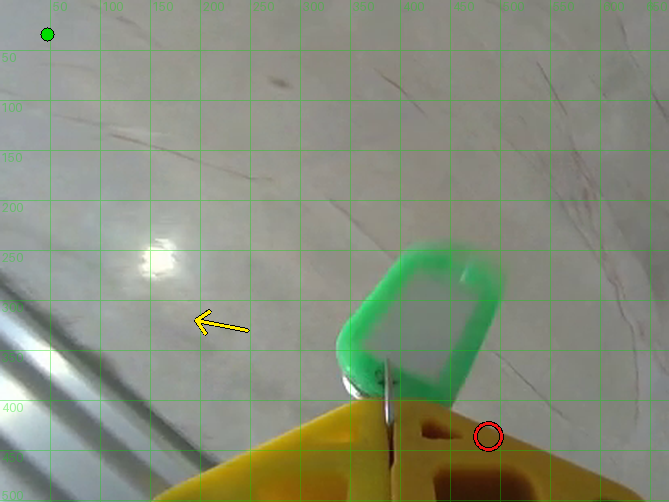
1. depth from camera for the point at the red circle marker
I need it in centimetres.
7.9 centimetres
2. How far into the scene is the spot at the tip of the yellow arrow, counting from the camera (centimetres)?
20.7 centimetres
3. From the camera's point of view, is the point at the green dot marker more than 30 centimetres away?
No
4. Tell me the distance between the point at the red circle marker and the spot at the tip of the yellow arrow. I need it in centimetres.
14.3 centimetres
